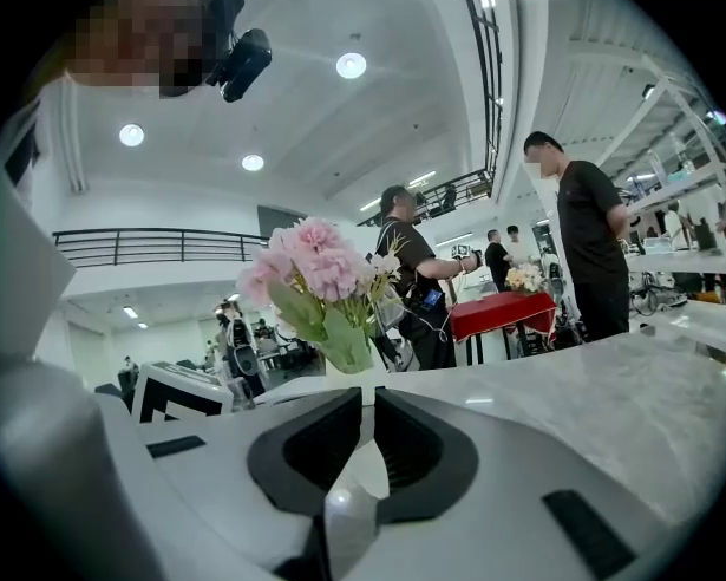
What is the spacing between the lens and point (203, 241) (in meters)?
3.507

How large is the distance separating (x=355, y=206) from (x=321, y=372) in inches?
319.61

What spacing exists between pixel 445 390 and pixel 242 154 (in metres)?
6.757

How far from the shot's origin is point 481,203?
155.90 inches

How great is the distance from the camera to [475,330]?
1109 mm

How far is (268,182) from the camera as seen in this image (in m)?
5.418

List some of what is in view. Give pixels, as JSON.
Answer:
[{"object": "flowers", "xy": [313, 269]}]

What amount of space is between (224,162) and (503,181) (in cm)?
710.9

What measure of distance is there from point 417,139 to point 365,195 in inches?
136.10

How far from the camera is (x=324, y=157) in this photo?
213.21 inches

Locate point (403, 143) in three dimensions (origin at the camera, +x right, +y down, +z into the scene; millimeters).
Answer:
(1407, -5294, 5329)

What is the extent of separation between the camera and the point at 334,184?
689.7 cm

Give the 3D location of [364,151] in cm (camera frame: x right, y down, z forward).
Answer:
(2.6, -497.4, 551.7)

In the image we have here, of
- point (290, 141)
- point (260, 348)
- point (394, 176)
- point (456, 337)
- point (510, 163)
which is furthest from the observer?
point (394, 176)

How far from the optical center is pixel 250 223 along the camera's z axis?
4.842m

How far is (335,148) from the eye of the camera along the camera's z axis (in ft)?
16.855

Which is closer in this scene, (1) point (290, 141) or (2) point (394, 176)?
(1) point (290, 141)

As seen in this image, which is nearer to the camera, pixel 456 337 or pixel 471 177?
pixel 456 337
